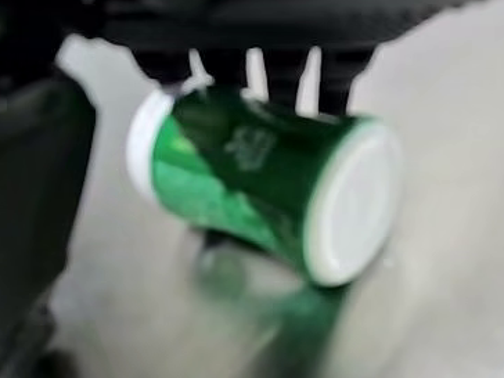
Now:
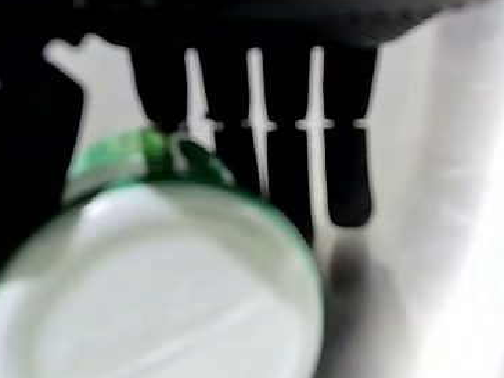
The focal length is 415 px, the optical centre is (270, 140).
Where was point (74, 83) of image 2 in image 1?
on the gripper
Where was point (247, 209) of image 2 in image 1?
moved
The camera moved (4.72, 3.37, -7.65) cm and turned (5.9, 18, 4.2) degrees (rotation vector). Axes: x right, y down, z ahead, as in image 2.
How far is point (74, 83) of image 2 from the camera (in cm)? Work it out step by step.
Match in image 1: it moves with the camera, so can't triangulate
Depth ≈ 6.9 cm
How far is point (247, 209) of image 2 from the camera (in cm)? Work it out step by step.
Match in image 1: it moved, so can't triangulate
Depth ≈ 7.4 cm
